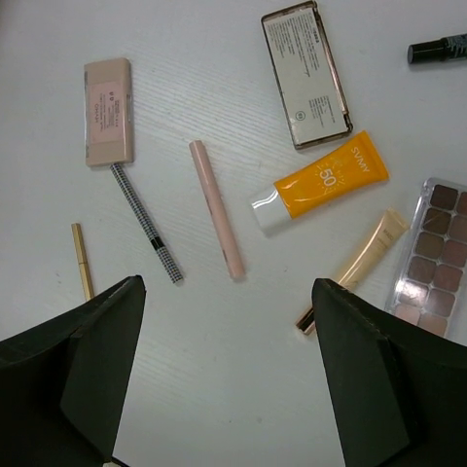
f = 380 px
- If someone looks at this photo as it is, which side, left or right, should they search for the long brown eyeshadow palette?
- right
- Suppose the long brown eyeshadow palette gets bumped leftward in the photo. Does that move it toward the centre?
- yes
